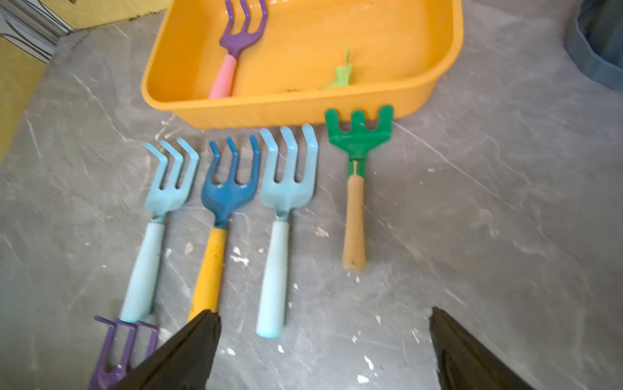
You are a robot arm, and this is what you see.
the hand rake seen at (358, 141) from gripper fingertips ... 18.9 centimetres
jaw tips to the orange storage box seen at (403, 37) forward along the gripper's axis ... 28.1 centimetres
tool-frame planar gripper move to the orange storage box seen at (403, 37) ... 11.2 centimetres to the right; 13.3 centimetres up
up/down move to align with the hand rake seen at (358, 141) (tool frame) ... 2.9 centimetres up
